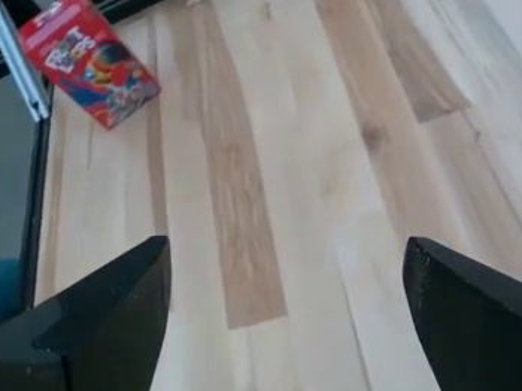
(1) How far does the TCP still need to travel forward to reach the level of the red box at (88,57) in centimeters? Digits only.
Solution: 35.2
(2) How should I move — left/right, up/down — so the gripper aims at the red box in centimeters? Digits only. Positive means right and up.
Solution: (-15.3, +0.4)
